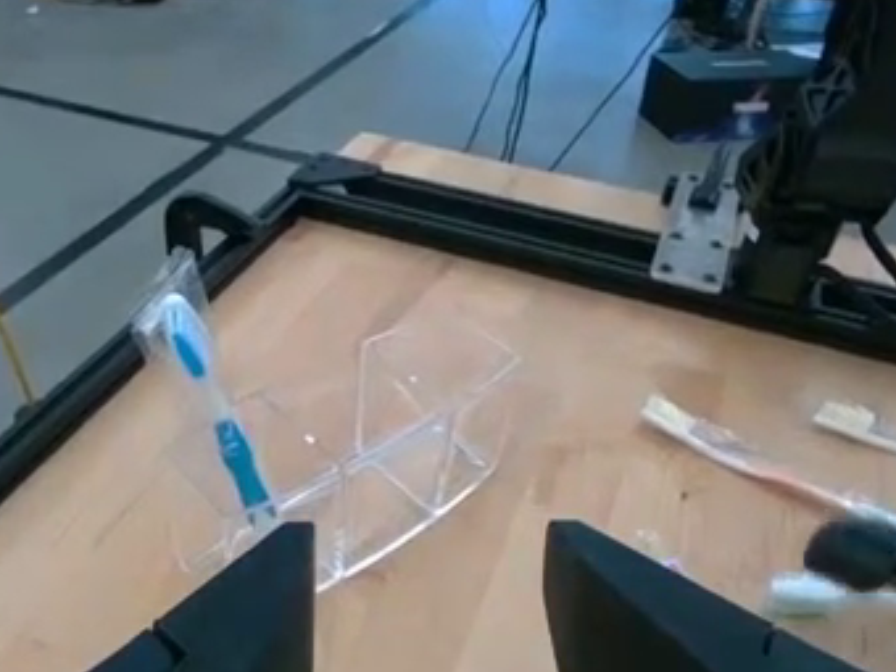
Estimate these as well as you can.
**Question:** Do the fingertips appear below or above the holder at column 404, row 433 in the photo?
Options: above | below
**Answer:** below

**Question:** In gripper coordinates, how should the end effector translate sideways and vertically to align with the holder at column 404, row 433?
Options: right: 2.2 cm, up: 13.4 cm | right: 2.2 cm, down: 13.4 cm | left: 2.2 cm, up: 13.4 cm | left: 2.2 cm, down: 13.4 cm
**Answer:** right: 2.2 cm, down: 13.4 cm

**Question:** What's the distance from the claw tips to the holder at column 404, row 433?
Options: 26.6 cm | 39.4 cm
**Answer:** 39.4 cm

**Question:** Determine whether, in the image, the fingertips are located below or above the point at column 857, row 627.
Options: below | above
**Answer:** above

